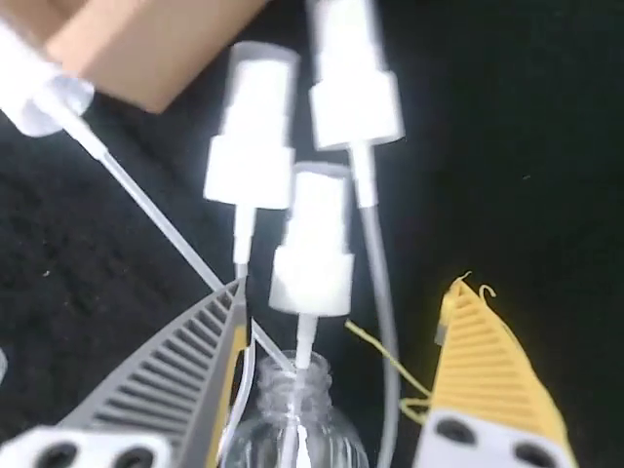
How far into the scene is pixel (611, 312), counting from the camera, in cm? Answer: Roughly 14.6 cm
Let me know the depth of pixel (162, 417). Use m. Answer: Roughly 0.083 m
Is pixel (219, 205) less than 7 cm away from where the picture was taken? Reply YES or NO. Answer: NO
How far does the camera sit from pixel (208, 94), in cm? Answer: Roughly 14.0 cm
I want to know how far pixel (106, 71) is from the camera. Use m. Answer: Roughly 0.096 m
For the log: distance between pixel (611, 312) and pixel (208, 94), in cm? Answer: Roughly 14.9 cm
